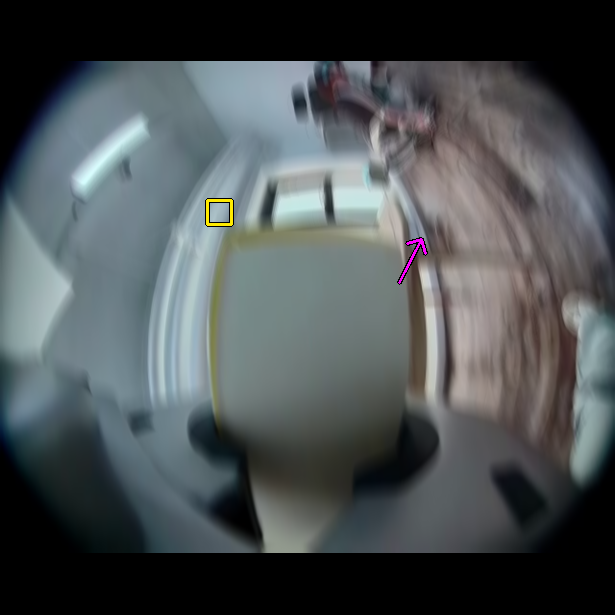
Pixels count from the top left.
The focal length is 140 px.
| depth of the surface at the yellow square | 120 cm. |
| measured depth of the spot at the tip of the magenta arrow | 100 cm. |
